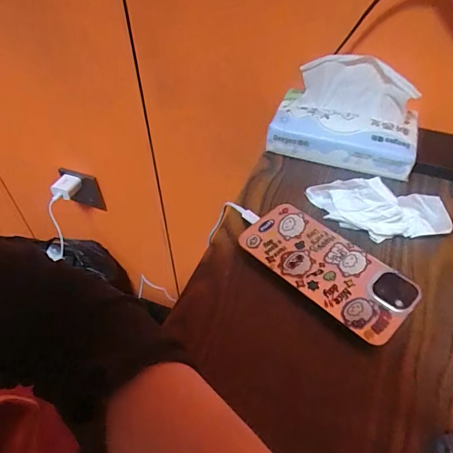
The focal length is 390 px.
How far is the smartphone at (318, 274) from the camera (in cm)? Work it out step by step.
Edges: (260, 218), (401, 324)
Actual size across the view ≈ 14.8 cm
Apparent size = √((401 − 260)² + (324 − 218)²) = 176 px
Distance = focal length × actual size ÷ apparent size = 390 × 14.8 ÷ 176 = 32.8 cm
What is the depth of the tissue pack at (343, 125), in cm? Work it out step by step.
Edges: (269, 123), (417, 155)
Actual size across the view ≈ 16.1 cm
Apparent size = √((417 − 269)² + (155 − 123)²) = 151 px
Distance = focal length × actual size ÷ apparent size = 390 × 16.1 ÷ 151 = 41.6 cm
